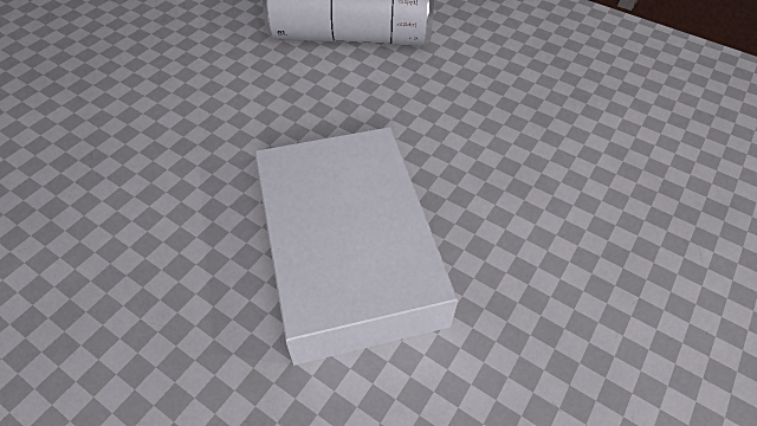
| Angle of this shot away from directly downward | 37° |
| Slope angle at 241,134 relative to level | 0° |
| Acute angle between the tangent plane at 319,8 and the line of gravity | 29° |
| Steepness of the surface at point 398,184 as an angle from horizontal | 0° |
